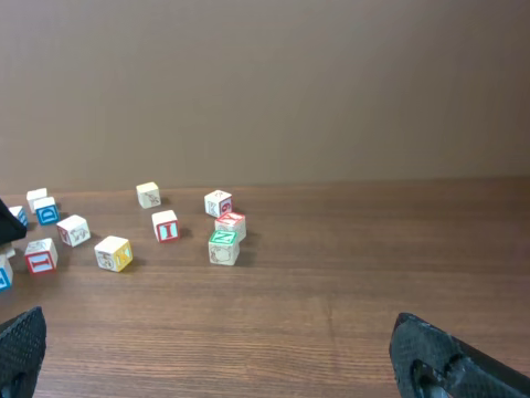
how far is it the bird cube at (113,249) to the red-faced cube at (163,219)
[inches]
Somewhere around 3.2 inches.
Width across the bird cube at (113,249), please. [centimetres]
4.3 centimetres or so.
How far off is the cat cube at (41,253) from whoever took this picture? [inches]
17.0 inches or so.
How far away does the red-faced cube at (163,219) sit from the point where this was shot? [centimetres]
It's 47.8 centimetres away.
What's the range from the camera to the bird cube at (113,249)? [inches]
16.7 inches or so.
